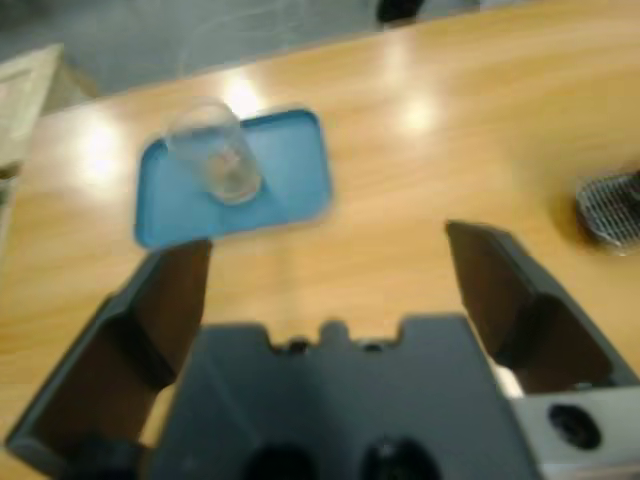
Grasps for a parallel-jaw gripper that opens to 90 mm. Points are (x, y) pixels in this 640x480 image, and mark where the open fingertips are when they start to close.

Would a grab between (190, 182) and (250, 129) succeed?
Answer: Yes

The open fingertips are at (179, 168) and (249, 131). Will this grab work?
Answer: Yes

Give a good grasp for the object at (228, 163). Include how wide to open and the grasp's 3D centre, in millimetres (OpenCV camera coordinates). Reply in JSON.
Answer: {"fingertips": [[180, 171], [248, 129]], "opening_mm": 90, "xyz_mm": [-126, -124, 336]}

